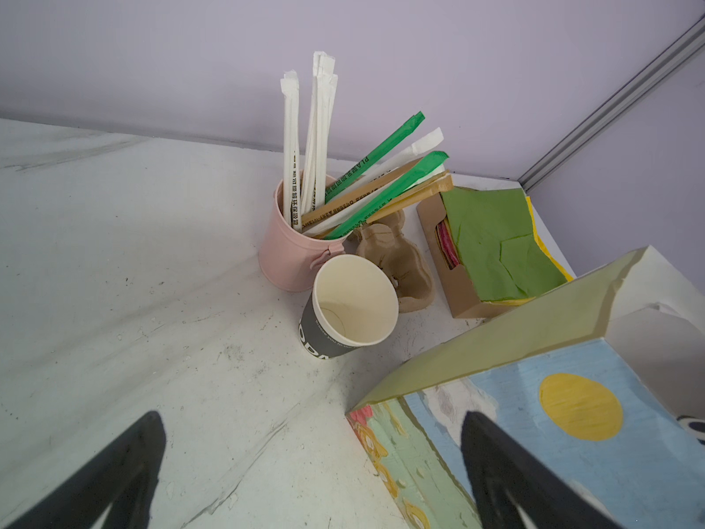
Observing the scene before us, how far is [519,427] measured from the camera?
17.5 centimetres

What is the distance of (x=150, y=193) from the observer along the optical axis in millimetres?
362

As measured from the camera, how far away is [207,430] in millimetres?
277

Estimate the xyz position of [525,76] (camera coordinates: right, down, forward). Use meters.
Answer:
(0.296, -0.305, 0.554)

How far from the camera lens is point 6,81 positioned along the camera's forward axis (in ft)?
1.053

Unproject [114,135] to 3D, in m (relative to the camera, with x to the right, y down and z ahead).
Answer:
(-0.334, -0.169, 0.378)

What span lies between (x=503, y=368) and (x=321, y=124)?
249mm

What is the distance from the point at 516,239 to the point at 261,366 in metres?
0.477

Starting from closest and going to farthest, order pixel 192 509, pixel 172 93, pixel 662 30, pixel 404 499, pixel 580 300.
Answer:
1. pixel 580 300
2. pixel 192 509
3. pixel 404 499
4. pixel 172 93
5. pixel 662 30

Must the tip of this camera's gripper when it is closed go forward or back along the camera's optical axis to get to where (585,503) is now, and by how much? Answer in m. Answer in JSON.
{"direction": "back", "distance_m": 0.026}

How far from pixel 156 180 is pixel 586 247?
0.860 meters

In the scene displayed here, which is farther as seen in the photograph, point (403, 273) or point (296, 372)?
point (403, 273)

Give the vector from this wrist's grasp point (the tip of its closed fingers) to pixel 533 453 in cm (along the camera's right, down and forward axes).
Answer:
(10.7, 4.5, 7.9)

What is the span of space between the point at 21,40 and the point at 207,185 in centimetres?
24.7

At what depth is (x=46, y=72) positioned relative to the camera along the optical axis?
0.328 meters

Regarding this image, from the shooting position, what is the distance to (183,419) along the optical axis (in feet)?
0.894

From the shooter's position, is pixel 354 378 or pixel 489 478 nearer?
pixel 489 478

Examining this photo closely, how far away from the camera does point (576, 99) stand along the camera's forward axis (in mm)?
639

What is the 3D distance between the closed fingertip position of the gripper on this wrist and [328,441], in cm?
26.2

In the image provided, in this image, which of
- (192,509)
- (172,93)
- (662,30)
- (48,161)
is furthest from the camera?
(662,30)

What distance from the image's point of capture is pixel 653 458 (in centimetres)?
14.0

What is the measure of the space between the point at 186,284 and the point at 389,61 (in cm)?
41.7

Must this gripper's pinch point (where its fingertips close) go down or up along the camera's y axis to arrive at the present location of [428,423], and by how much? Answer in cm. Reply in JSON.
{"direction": "down", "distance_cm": 6.1}

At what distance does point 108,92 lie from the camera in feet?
1.209

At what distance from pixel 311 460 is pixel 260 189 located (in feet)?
1.114

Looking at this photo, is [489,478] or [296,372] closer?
[489,478]

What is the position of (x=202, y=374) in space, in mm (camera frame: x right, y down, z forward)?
(-159, 108, 296)
